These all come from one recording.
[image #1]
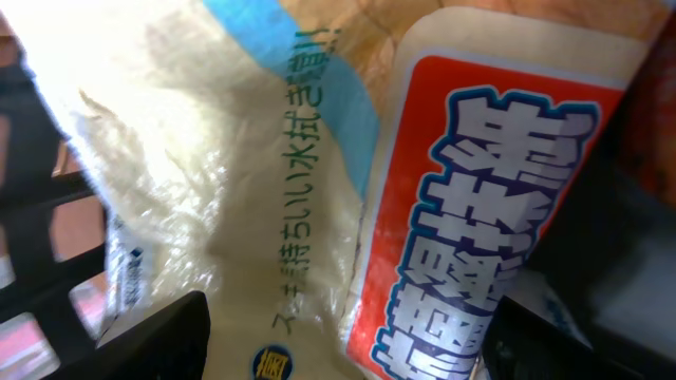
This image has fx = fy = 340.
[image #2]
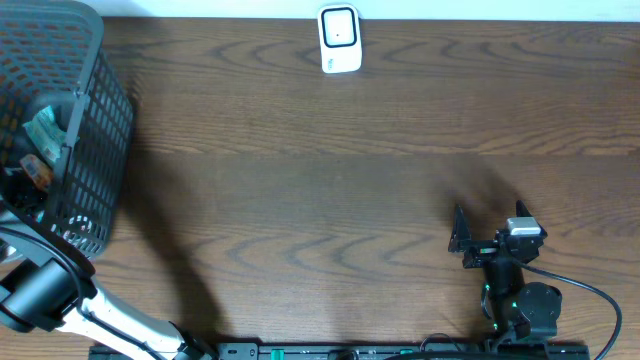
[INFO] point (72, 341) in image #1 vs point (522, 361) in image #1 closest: point (522, 361) in image #1
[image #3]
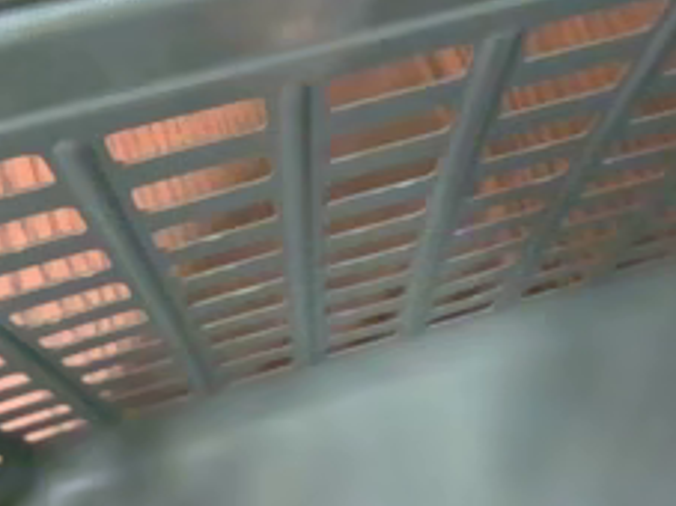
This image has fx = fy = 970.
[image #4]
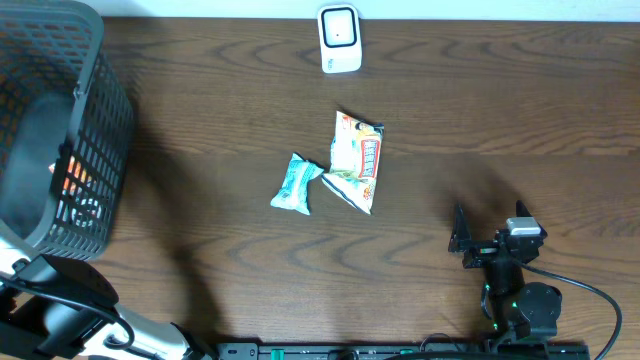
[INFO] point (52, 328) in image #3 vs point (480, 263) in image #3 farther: point (480, 263) in image #3
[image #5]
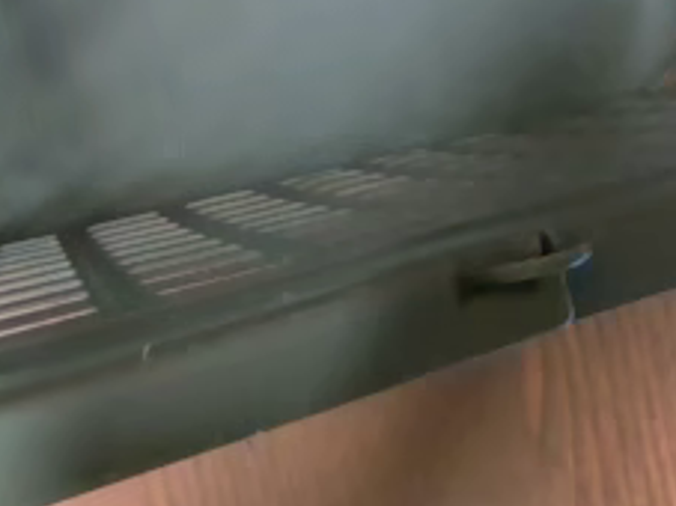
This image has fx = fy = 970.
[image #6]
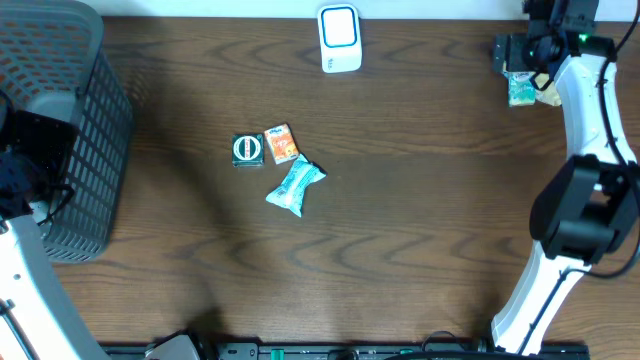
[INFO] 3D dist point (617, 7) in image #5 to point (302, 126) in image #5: 16.2 cm
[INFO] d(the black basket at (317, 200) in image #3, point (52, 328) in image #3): 7.4 cm
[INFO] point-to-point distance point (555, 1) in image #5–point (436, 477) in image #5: 22.7 cm
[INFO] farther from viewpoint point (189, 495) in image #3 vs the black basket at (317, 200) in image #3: point (189, 495) in image #3
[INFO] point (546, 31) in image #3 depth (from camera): 17.7 cm
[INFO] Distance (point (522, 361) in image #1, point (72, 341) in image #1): 12.2 cm
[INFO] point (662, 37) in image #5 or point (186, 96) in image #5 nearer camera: point (186, 96) in image #5
